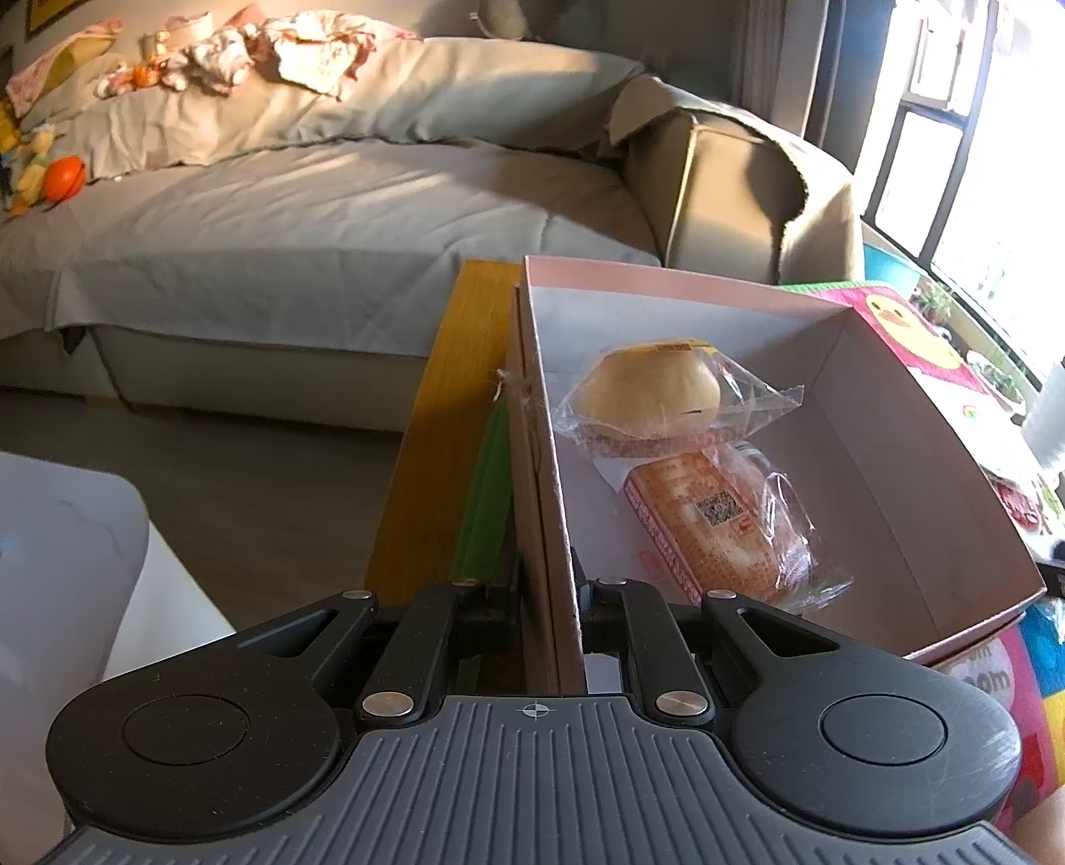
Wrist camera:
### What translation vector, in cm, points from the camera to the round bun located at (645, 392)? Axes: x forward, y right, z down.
(18.9, 4.2, -1.9)

